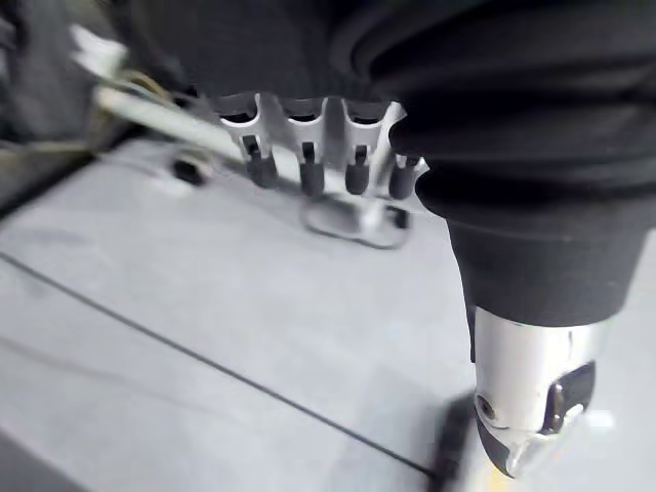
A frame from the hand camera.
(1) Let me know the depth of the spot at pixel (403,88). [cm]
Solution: ~7.1 centimeters
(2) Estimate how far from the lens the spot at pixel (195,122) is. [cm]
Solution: ~65.5 centimeters
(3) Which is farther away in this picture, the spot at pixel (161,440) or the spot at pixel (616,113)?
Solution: The spot at pixel (161,440)
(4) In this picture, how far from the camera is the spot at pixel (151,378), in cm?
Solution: ~43.8 centimeters
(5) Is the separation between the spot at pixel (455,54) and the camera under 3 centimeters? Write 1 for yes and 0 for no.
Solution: 0
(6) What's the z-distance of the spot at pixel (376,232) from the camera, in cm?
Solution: ~65.5 centimeters
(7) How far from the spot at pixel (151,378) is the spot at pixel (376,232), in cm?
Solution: ~46.9 centimeters
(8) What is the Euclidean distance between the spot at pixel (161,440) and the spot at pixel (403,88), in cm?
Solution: ~49.1 centimeters
